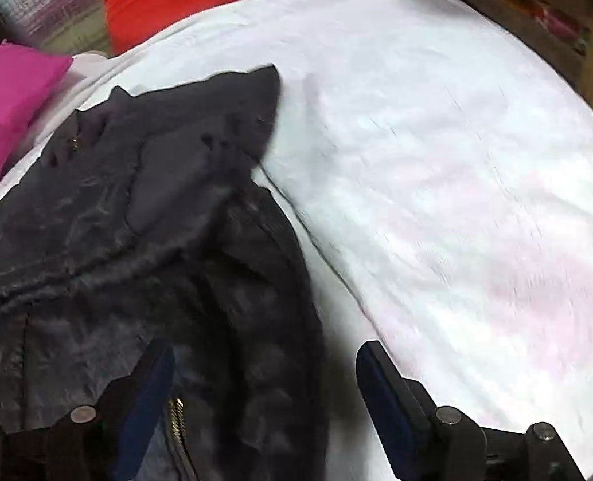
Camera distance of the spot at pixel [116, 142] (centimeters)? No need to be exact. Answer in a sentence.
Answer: Its depth is about 31 centimeters.
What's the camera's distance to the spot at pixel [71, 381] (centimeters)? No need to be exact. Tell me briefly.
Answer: 21 centimeters or so.
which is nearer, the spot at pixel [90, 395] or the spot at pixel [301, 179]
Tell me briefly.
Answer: Should be the spot at pixel [90, 395].
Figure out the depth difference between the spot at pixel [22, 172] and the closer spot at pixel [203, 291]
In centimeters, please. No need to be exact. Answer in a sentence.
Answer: That's about 26 centimeters.
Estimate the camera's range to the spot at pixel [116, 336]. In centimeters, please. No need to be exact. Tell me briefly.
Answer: 22 centimeters.
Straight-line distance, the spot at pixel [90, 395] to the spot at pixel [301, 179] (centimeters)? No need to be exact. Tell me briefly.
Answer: Approximately 23 centimeters.
